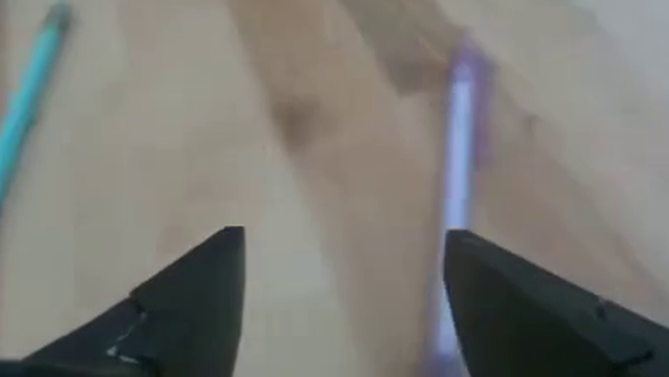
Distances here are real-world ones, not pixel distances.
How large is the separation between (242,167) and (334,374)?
0.069 metres

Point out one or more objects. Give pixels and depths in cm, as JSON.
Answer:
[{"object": "purple pen", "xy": [455, 168], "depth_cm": 16.9}]

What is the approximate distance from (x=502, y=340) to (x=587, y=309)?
0.015 m

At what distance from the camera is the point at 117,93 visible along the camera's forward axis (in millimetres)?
192

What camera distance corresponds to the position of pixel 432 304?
145 mm

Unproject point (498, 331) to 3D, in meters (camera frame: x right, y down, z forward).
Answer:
(0.025, 0.022, 0.088)

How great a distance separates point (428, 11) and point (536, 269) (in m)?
0.152

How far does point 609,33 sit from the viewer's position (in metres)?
0.208

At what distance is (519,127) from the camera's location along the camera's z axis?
0.593ft

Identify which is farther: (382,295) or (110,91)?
(110,91)

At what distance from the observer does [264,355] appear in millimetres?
137

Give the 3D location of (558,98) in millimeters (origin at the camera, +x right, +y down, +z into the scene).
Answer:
(74, -30, 189)

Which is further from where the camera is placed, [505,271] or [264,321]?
[264,321]

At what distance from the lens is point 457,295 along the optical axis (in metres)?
0.103

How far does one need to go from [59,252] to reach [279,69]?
96 mm

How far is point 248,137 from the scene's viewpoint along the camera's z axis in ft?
0.588

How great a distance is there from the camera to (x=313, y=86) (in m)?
0.192

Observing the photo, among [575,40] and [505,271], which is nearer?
[505,271]
